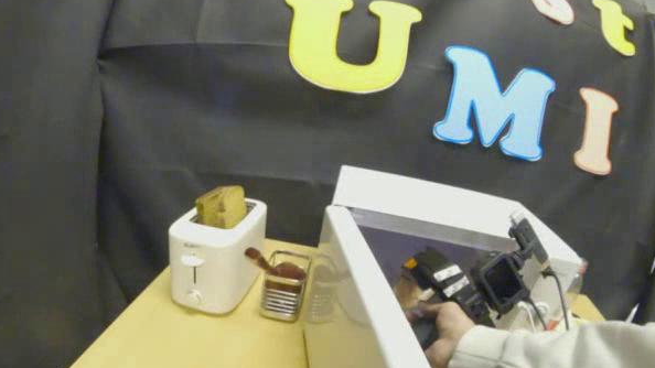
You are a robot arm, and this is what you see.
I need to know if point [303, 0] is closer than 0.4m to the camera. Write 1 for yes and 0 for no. 0
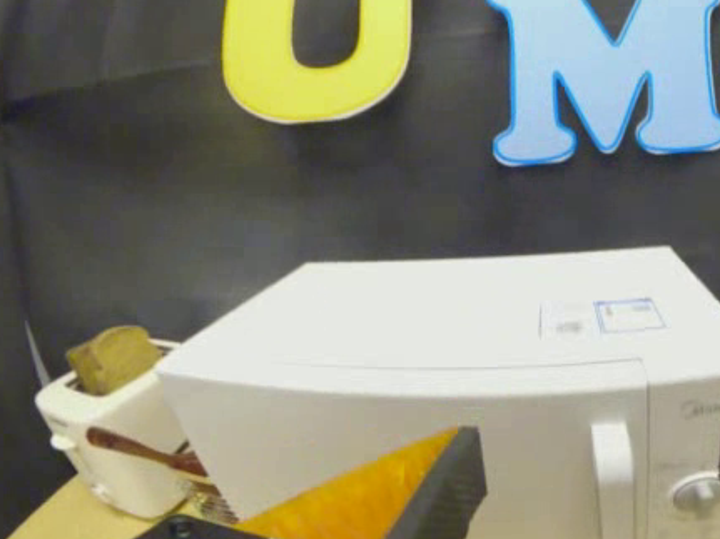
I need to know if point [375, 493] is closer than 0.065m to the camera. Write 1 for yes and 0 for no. 0
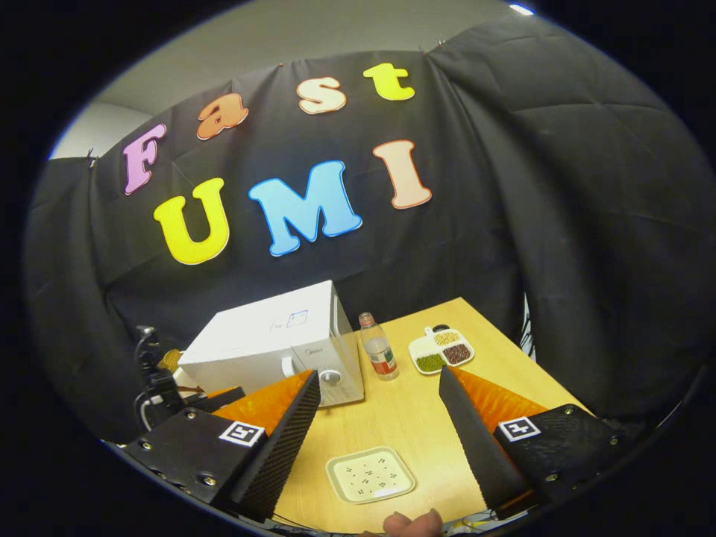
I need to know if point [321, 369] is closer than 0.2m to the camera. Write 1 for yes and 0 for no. 0
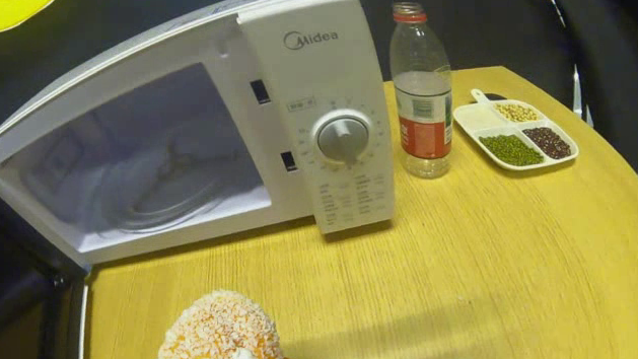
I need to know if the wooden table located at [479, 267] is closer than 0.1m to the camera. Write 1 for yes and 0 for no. 0
